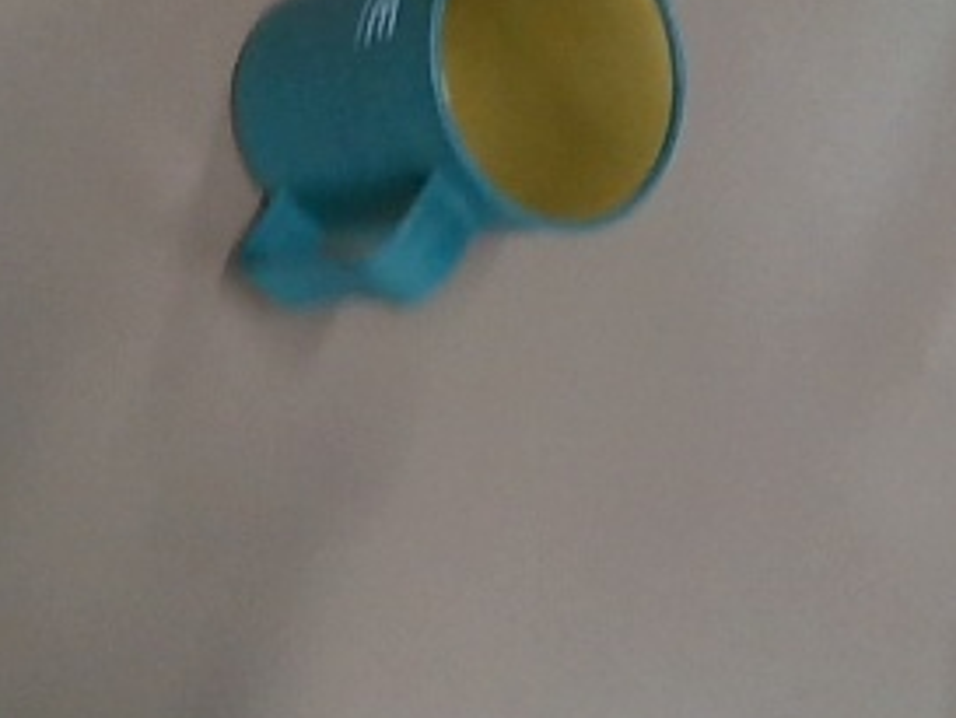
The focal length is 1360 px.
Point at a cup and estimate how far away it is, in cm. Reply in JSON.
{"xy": [369, 152], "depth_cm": 32.2}
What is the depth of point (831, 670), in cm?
53.1
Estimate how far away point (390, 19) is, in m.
0.31
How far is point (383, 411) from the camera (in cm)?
39.9
